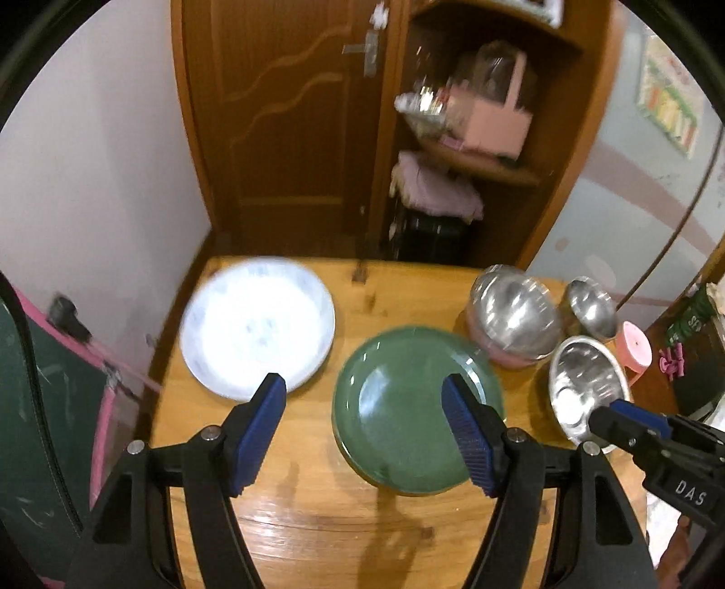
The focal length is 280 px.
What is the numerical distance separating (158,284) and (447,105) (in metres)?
1.248

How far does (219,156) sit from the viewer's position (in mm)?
1041

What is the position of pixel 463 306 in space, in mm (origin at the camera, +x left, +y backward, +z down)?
(-138, -356, -1)

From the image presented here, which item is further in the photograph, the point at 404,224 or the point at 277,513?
the point at 404,224

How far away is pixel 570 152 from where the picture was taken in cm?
41.7

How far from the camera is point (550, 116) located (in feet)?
1.444

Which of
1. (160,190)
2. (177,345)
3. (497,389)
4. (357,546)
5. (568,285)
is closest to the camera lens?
(357,546)

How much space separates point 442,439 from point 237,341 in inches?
9.72

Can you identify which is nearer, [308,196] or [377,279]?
[377,279]

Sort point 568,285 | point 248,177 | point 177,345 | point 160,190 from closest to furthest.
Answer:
1. point 177,345
2. point 568,285
3. point 160,190
4. point 248,177

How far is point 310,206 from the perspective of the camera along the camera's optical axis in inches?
51.60

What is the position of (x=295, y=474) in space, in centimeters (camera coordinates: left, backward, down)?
(6.2, -22.5, 15.8)

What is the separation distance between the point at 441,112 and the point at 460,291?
0.738 meters

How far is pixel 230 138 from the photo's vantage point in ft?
3.204

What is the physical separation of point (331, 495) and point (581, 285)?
0.433 m

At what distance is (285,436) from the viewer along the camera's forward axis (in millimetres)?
248

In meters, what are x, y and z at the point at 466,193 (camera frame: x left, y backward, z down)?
(-0.377, -0.886, -0.404)

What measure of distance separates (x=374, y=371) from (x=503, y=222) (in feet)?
2.368

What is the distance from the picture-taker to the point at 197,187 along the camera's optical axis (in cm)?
111.0

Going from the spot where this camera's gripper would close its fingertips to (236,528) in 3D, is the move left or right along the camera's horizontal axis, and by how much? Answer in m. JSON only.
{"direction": "left", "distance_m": 0.028}

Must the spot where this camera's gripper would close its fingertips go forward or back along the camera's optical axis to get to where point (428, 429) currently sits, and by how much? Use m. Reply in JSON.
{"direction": "forward", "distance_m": 0.123}

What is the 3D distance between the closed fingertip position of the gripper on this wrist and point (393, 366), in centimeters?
16.3

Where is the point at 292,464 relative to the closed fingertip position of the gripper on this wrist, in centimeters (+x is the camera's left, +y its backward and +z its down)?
(6.5, -10.1, 11.6)

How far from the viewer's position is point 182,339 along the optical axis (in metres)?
0.263

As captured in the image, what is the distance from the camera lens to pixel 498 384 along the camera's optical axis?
268 mm

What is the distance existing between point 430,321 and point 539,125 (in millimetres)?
634

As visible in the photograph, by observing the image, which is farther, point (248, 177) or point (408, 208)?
point (248, 177)
